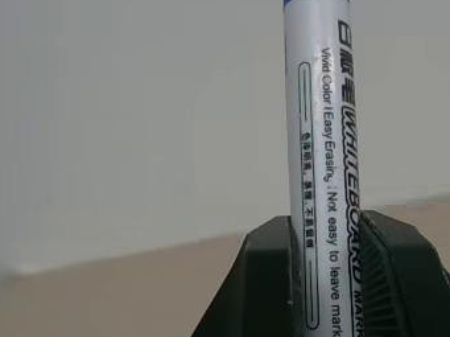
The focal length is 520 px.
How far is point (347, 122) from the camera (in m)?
0.095
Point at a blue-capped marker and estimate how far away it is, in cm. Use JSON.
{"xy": [320, 37], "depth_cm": 9.7}
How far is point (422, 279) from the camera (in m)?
0.069
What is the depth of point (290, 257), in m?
0.077
